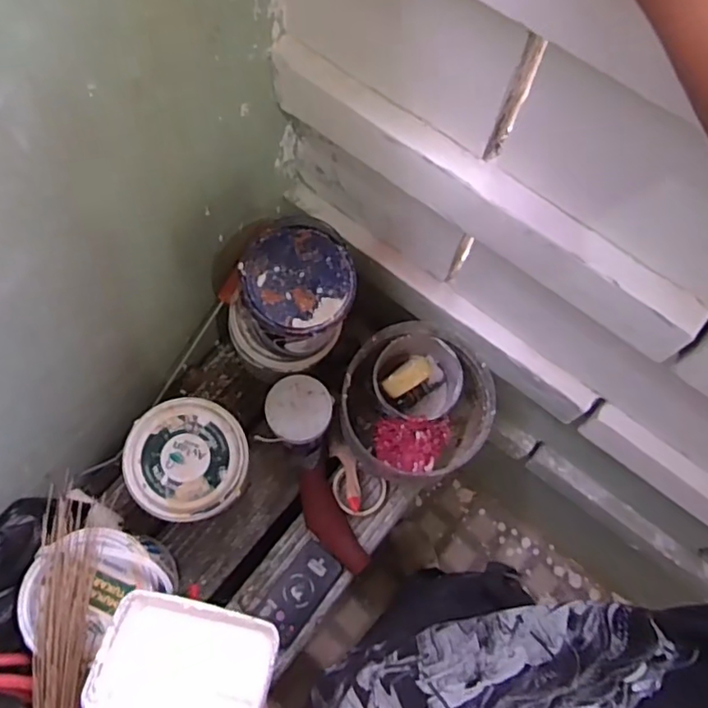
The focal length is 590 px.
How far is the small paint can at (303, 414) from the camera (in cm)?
100.5
